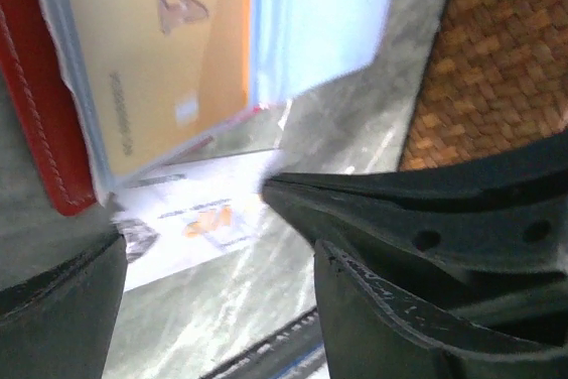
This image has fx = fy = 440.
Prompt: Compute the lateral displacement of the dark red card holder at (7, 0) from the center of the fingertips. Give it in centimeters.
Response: 3.9 left

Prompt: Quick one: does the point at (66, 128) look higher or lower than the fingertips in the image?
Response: higher

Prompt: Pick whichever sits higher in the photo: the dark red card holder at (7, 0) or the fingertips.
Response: the dark red card holder at (7, 0)

